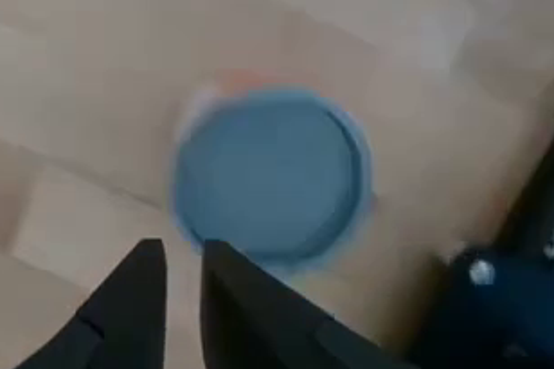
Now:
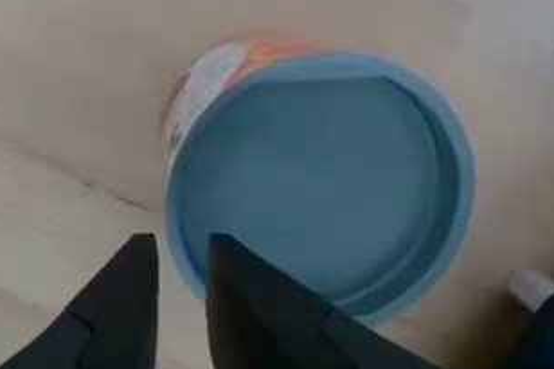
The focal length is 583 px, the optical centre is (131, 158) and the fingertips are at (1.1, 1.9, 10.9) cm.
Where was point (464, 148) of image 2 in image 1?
[363, 143]
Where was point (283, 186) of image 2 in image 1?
[249, 173]
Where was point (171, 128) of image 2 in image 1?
[174, 142]
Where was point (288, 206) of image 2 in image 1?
[253, 187]
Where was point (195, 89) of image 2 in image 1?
[187, 113]
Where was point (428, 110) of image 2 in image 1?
[338, 120]
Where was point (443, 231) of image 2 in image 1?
[353, 201]
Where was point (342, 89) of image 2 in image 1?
[282, 107]
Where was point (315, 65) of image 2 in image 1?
[262, 93]
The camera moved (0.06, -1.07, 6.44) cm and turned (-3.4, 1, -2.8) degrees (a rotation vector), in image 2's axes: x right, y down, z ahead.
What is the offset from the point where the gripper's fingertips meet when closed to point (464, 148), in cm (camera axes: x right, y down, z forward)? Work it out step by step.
Same point in image 1: (363, 143)
Lens distortion: small
With the camera's turn undone = (363, 143) rotated by (3.4, -1, 2.8) degrees = (353, 120)
Parallax in x = 353 - 464 = -111 px
Pixels from centre = 353 - 131 = 222 px
Depth = (focal length · move right - pixels from centre · move ahead) / parallax = (583 · 0.06 - 222 · 6.44) / (-111) = (34.98 - 1429.68) / (-111) = -1394.7 / (-111) = 12.6 cm
Right of the camera = (x - centre x) · depth / focal length = (464 - 131) · 12.6 / 583 = 7.2 cm
Down from the camera = (y - centre y) · depth / focal length = (148 - 158) · 12.6 / 583 = -0.2 cm
From the fingertips = (right, down, depth) - fingertips = (7.2, -0.2, 12.6) - (1.1, 1.9, 10.9) = (6.1, -2.1, 1.7) cm
Would the fingertips close on that exact spot? no
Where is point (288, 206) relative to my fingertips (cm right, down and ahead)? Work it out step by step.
Same point in image 1: (253, 187)
Lens distortion: small
With the camera's turn undone = (253, 187) rotated by (3.4, -1, 2.8) degrees = (242, 158)
Parallax in y = 158 - 206 = -48 px
Pixels from centre = 158 - 158 = 0 px
Depth = (focal length · move down - pixels from centre · move ahead) / parallax = (583 · (-1.07) - 0 · 6.44) / (-48) = (-623.81 - 0) / (-48) = -623.81 / (-48) = 13.0 cm
Right of the camera = (x - centre x) · depth / focal length = (288 - 131) · 13.0 / 583 = 3.5 cm
Down from the camera = (y - centre y) · depth / focal length = (206 - 158) · 13.0 / 583 = 1.1 cm
From the fingertips = (right, down, depth) - fingertips = (3.5, 1.1, 13.0) - (1.1, 1.9, 10.9) = (2.4, -0.8, 2.1) cm
Would the fingertips close on that exact spot? no
